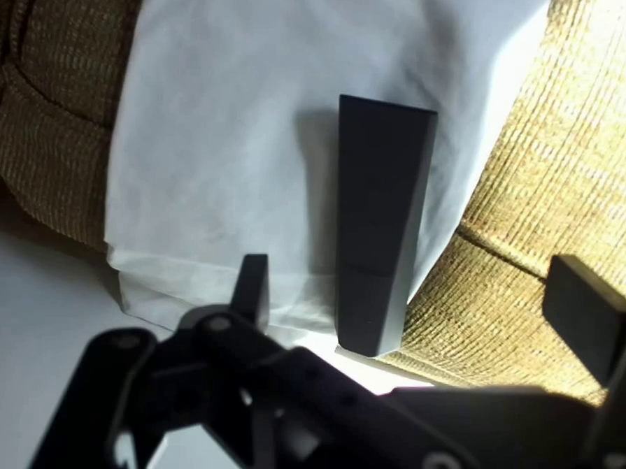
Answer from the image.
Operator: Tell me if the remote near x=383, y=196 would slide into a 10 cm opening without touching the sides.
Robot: yes
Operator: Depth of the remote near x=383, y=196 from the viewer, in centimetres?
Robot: 25.4 cm
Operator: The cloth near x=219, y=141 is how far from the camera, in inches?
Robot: 10.3 in
